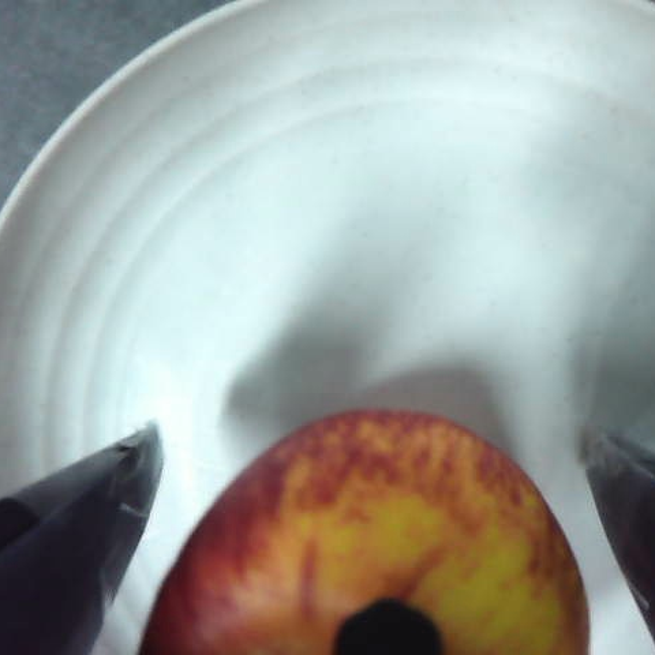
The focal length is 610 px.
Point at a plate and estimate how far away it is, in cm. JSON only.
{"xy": [511, 217], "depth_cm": 13.2}
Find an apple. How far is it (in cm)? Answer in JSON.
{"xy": [384, 531], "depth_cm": 7.9}
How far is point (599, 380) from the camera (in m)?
0.134
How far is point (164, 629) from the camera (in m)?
0.082
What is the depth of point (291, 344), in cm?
14.3
